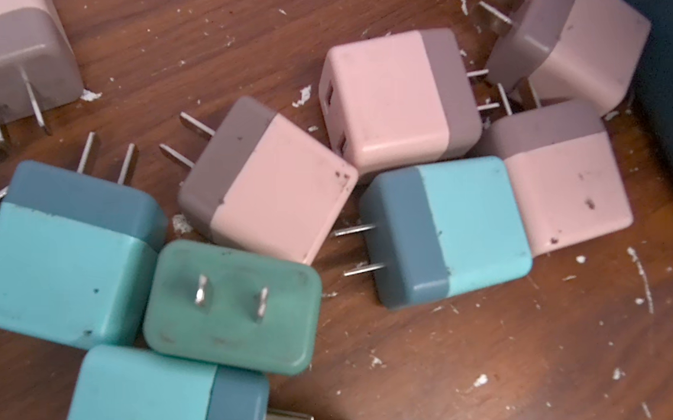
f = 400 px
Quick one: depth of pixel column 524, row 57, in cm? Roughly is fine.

16 cm.

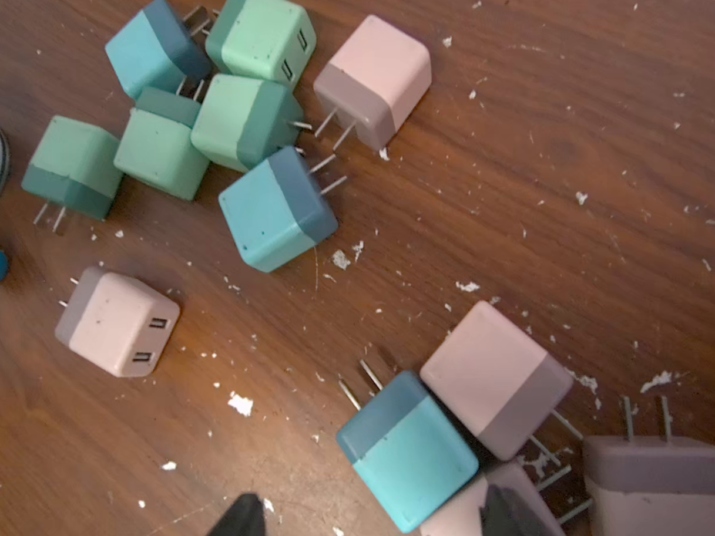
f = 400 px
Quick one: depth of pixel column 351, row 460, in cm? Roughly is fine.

16 cm.

